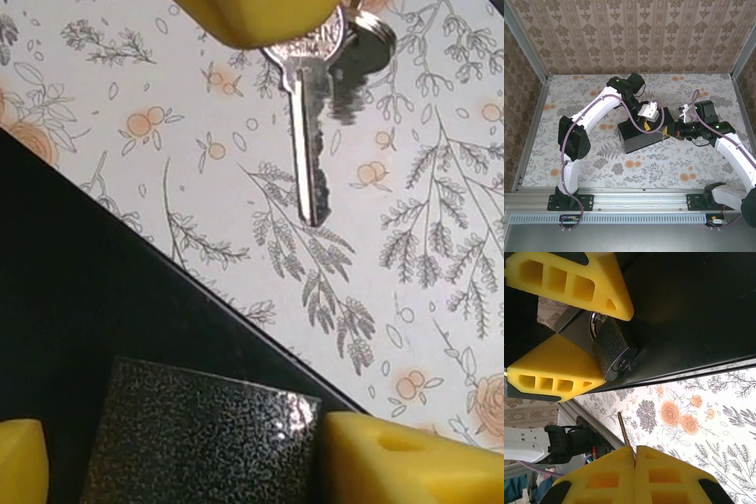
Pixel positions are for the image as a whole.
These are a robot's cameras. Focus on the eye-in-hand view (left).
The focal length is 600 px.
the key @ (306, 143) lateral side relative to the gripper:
right
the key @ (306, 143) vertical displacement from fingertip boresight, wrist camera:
up: 4.4 cm
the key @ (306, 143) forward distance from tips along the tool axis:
1.6 cm
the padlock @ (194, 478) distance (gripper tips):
0.9 cm
